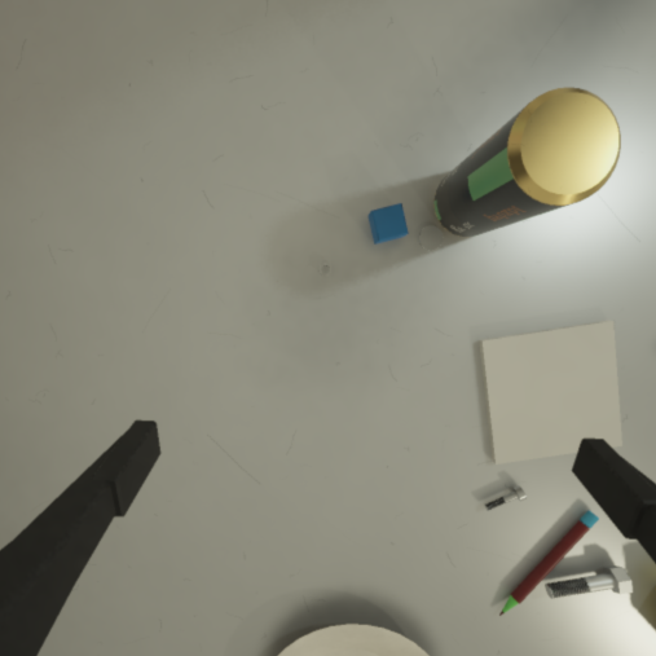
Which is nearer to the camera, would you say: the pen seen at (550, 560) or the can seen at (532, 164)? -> The can
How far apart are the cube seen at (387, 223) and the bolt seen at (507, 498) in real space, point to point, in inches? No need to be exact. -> Roughly 10 inches
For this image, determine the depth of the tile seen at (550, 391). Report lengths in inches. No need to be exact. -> Roughly 13 inches
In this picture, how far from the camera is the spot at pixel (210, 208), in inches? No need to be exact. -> Roughly 13 inches
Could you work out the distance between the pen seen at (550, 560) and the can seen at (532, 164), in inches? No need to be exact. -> Roughly 13 inches
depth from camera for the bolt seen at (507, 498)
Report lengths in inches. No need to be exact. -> Roughly 14 inches
